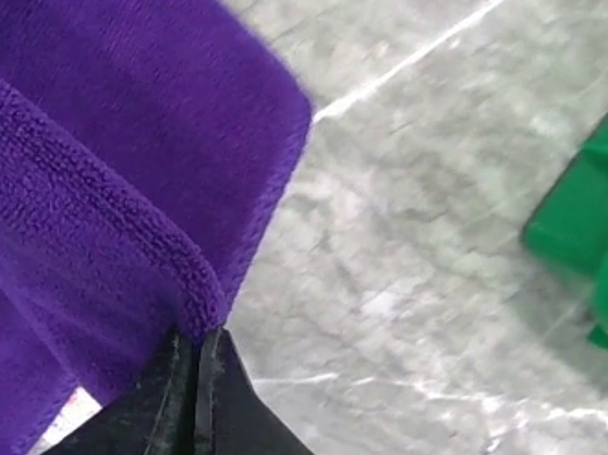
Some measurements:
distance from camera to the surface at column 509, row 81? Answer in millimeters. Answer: It's 252 mm away.
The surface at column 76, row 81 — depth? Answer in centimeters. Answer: I'd say 17.8 cm.
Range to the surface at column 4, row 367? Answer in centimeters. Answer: That's 19.3 cm.
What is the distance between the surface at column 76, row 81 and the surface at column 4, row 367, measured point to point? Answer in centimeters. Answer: The distance is about 8.1 cm.
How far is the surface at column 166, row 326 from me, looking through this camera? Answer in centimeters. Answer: That's 14.5 cm.
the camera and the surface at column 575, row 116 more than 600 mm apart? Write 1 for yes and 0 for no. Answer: 0
